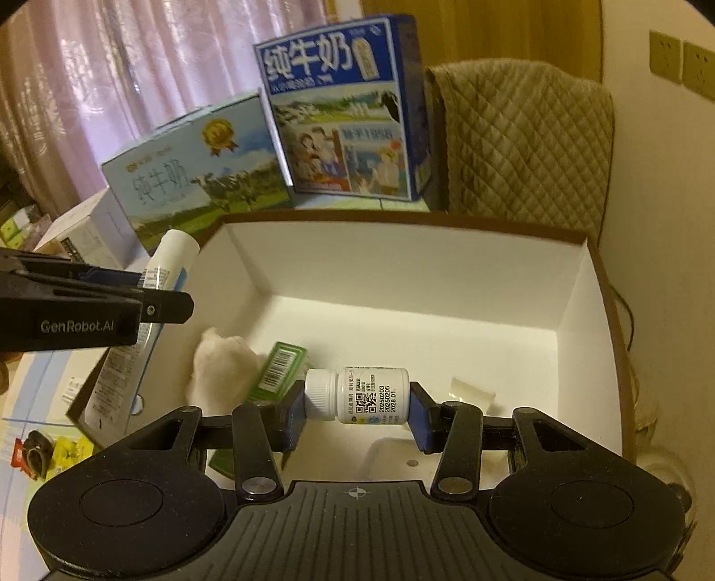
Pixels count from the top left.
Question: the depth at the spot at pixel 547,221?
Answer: 0.611 meters

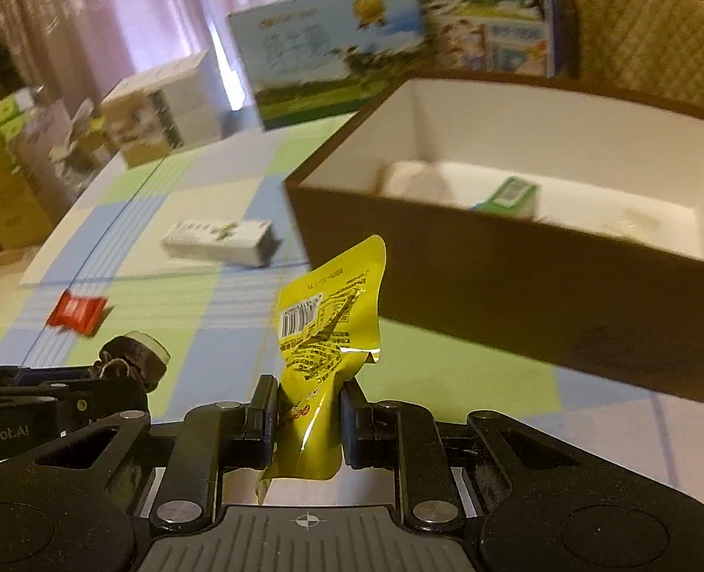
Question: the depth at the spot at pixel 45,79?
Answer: 1.434 meters

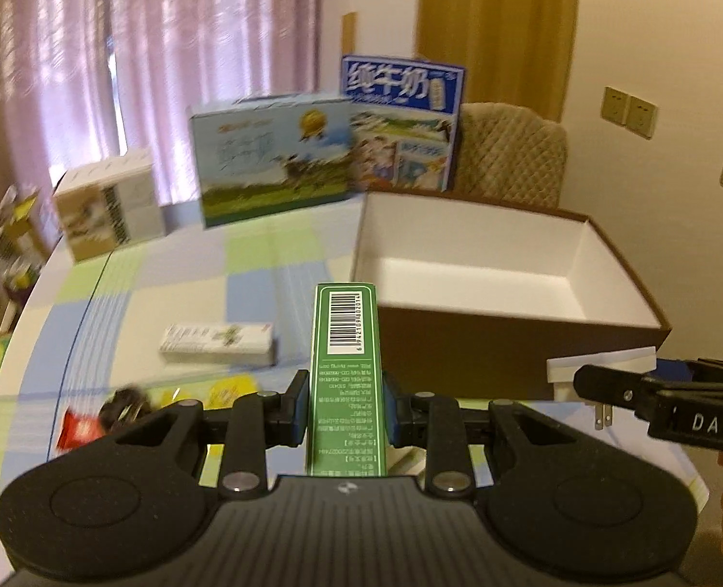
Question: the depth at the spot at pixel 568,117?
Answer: 0.828 meters

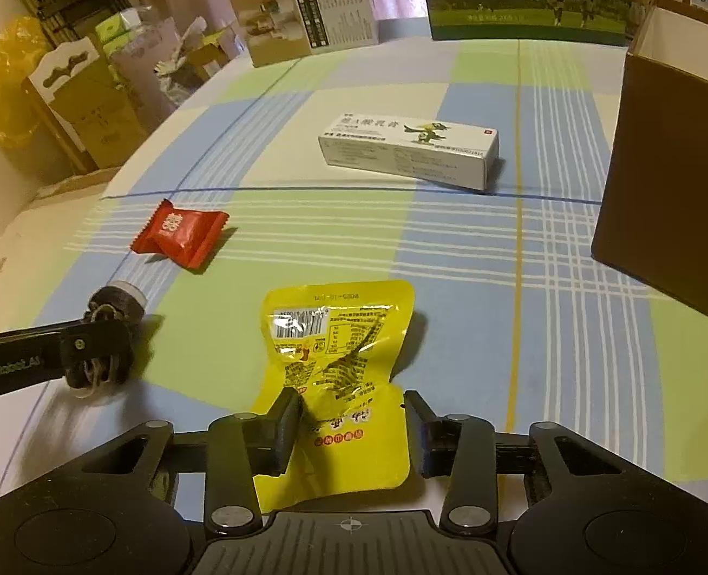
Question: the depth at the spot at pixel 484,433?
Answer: 0.086 meters

